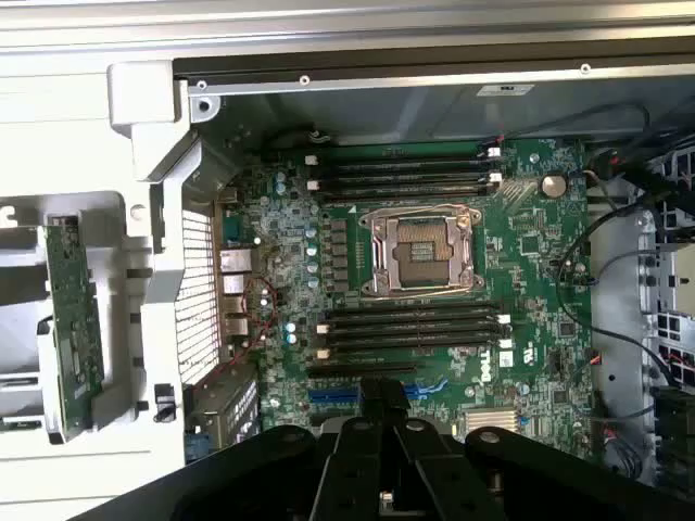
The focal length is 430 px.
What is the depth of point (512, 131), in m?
0.34
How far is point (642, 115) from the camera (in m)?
0.31
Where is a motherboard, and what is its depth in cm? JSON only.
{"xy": [521, 271], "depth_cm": 36.0}
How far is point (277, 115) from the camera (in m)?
0.27
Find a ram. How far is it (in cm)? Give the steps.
Position in the image: (75, 326)
Endpoints: (65, 216), (85, 429)
Size in the image = √((85 - 65)² + (429 - 216)²) = 214 px
Real size ≈ 16.5 cm
Depth = focal length · real size / size in the image = 430 · 16.5 / 214 = 33.2 cm
